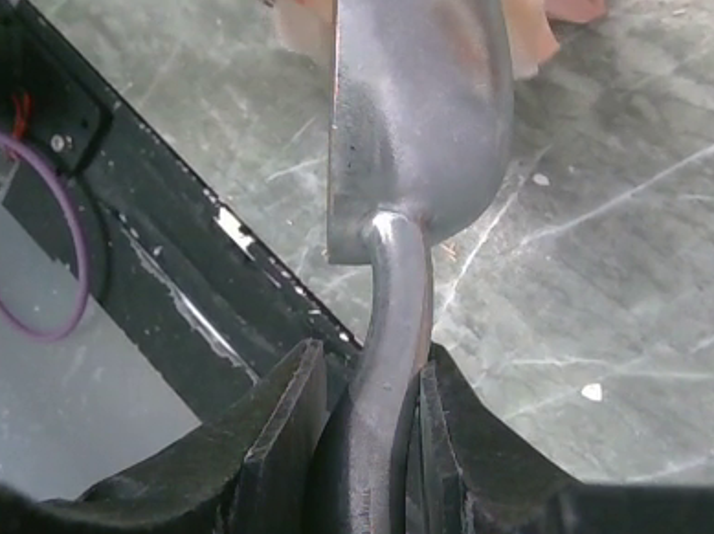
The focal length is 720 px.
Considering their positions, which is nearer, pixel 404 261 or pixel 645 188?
pixel 404 261

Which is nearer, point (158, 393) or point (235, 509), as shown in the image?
point (235, 509)

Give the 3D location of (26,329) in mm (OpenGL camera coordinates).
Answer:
(-237, -45, -529)

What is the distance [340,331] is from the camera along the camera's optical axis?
0.411 meters

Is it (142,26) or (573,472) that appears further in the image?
(142,26)

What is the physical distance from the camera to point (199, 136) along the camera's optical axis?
1.461ft

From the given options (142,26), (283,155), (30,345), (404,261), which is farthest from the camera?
(30,345)

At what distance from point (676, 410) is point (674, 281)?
0.061m

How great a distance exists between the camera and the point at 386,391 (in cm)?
12.5

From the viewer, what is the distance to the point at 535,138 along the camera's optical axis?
13.65 inches

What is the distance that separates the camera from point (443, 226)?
0.509 feet

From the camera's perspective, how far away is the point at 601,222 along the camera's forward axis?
1.102 ft

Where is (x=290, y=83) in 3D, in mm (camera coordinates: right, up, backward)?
(-37, 104, -410)

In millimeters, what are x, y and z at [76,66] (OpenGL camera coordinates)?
(-185, 132, -486)

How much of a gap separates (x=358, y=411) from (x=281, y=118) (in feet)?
1.035

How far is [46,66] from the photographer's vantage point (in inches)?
19.17

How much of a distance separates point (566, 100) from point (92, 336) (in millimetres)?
348

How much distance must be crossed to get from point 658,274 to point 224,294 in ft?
0.821

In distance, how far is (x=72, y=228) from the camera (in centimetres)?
47.1

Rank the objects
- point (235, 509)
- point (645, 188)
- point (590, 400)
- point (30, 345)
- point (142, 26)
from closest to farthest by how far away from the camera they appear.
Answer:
point (235, 509)
point (645, 188)
point (590, 400)
point (142, 26)
point (30, 345)

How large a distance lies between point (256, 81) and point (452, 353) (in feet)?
0.630

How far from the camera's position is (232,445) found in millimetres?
90
